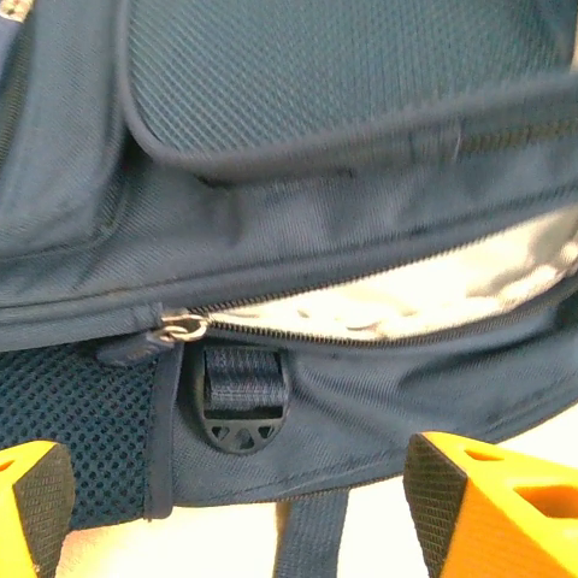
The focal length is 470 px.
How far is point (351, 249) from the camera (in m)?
0.129
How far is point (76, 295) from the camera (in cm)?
13.2
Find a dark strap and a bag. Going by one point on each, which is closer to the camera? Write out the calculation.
Dark strap: pixel (308, 550), depth: about 18.0 cm
Bag: pixel (214, 246), depth: about 13.0 cm
Compare the depths: 13.0 < 18.0
Closer: bag
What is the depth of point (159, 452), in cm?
14.5
